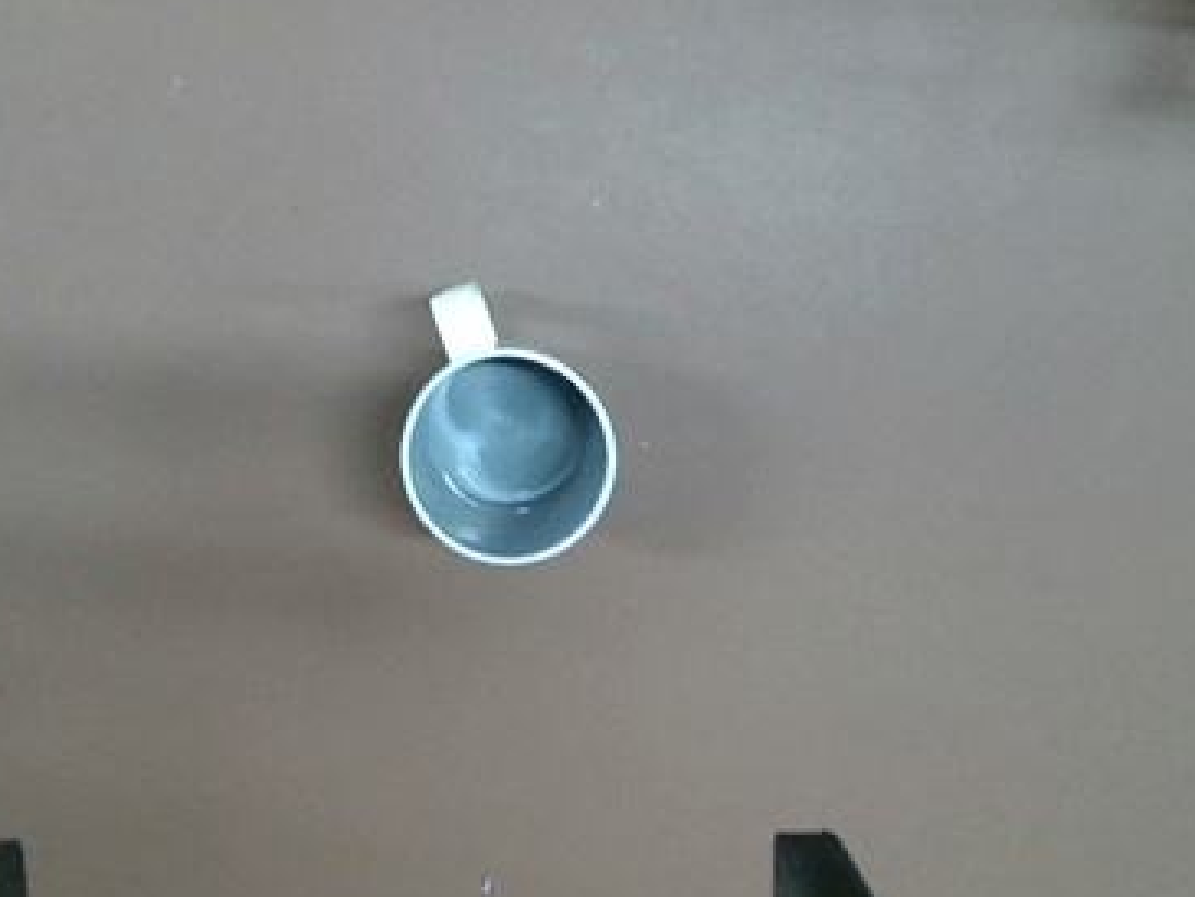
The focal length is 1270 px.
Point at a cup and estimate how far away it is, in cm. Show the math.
Pixel: (505, 437)
Opposite edges: (427, 386), (590, 528)
Size in pixels = √((590 - 427)² + (528 - 386)²) = 216 px
Real size ≈ 9.8 cm
Distance from the camera = focal length · real size / size in pixels = 1270 · 9.8 / 216 = 57.6 cm
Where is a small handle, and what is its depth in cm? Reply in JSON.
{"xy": [463, 309], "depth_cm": 56.8}
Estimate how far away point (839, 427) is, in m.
0.572
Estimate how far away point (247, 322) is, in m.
0.574
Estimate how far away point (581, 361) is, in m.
0.572
